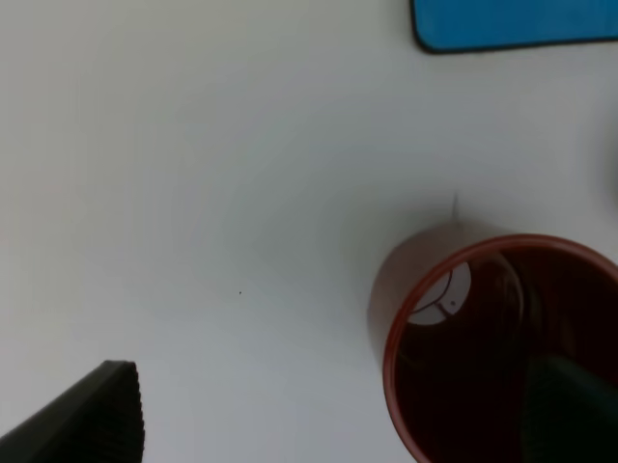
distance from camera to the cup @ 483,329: 0.255 m.
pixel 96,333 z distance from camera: 0.259 m.
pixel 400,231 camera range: 0.257 m.
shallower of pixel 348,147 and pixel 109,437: Pixel 109,437.
